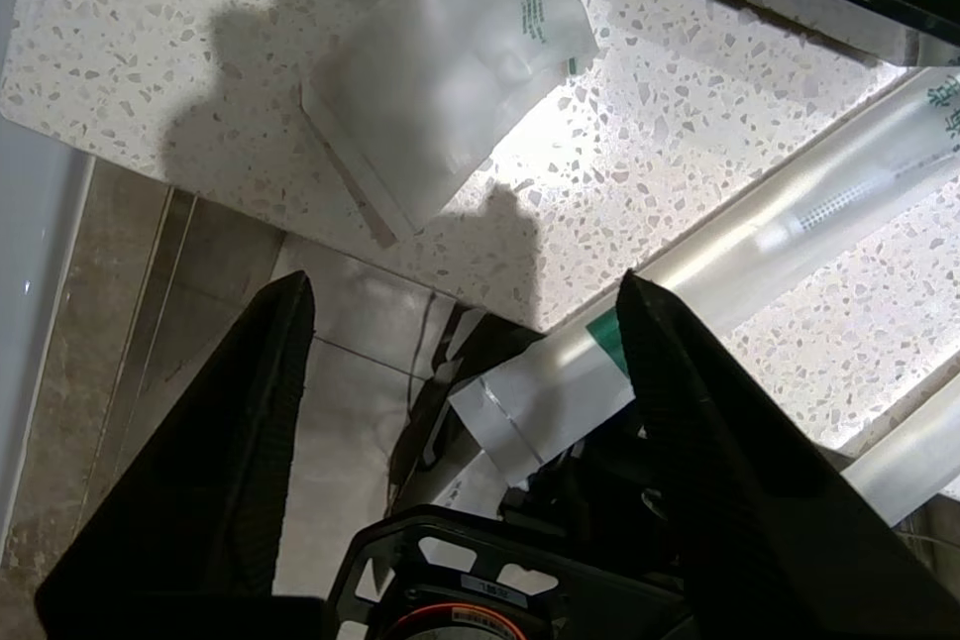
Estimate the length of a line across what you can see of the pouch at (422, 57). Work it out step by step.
True size ~ 5.9 cm
Endpoints: (374, 8), (501, 139)
Size in pixels = sqrt((501 - 374)**2 + (139 - 8)**2) = 182 px
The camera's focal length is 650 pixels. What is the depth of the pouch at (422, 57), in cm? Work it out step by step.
Distance = focal length * true size / size in pixels = 650 * 5.9 / 182 = 21.1 cm
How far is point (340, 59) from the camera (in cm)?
21.0
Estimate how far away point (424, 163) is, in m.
0.222
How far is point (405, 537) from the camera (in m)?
0.355
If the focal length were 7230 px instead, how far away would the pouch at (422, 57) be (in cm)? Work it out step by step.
Distance = focal length * true size / size in pixels = 7230 * 5.9 / 182 = 234.4 cm
